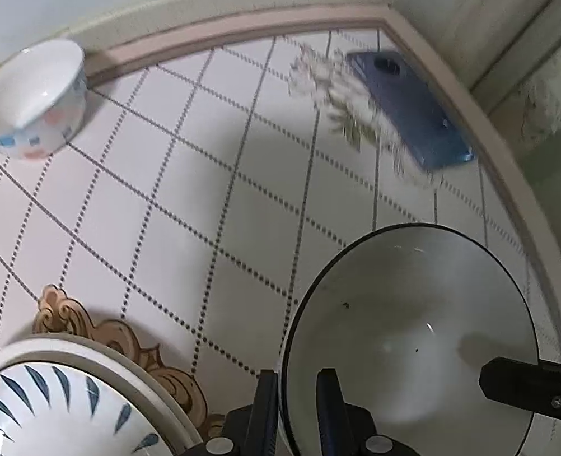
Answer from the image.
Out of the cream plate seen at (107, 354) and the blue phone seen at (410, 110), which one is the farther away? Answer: blue phone
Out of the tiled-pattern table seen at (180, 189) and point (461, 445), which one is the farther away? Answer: tiled-pattern table seen at (180, 189)
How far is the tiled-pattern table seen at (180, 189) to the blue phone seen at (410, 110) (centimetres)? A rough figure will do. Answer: 23
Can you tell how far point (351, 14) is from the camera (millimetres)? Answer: 370
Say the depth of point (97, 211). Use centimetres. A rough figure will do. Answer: 24
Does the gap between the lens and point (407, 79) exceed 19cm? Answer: yep
